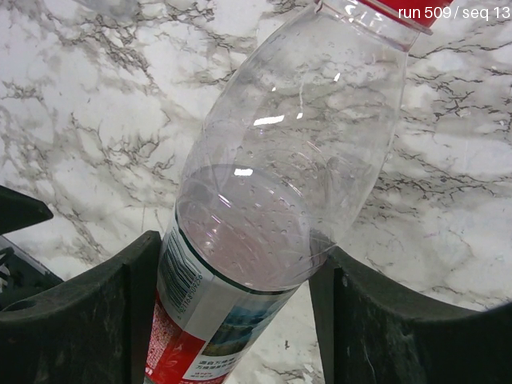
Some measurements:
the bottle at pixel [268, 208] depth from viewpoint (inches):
4.4
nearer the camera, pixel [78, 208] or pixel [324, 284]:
pixel [324, 284]
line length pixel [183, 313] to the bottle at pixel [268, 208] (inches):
1.9
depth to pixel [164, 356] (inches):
5.4
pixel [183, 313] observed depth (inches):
4.7
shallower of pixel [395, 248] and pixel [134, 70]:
pixel [395, 248]
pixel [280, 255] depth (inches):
4.4
